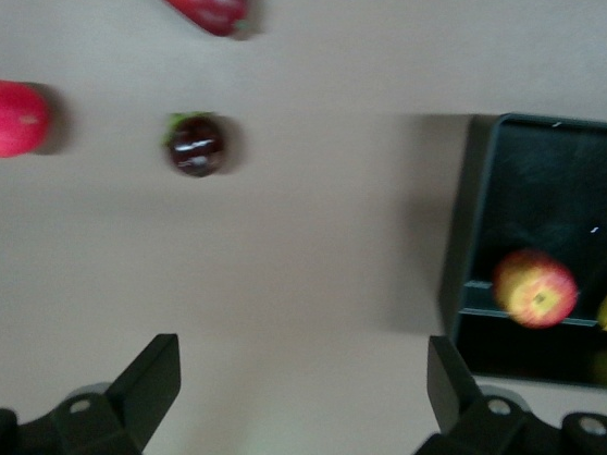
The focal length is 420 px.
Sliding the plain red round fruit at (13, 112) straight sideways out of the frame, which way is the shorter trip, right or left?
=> left
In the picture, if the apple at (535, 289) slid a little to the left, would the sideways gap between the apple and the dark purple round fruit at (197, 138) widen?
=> no
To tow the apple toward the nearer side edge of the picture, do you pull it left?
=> no
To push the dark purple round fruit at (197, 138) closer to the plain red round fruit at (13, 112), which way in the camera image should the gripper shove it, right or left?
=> left
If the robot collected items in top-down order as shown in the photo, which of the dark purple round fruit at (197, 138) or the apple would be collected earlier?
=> the dark purple round fruit
